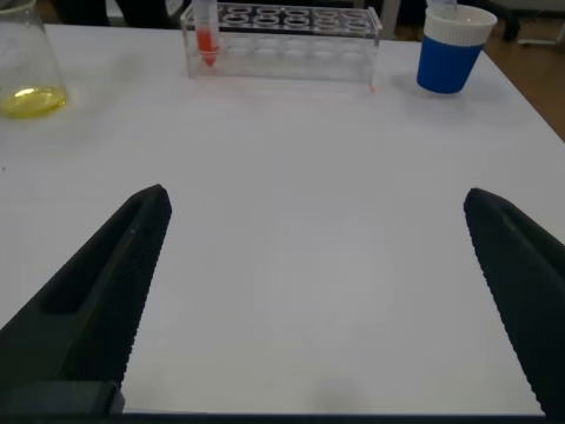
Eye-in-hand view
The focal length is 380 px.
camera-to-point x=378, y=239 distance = 30 cm.
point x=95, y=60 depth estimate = 53 cm.
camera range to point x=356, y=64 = 51 cm.
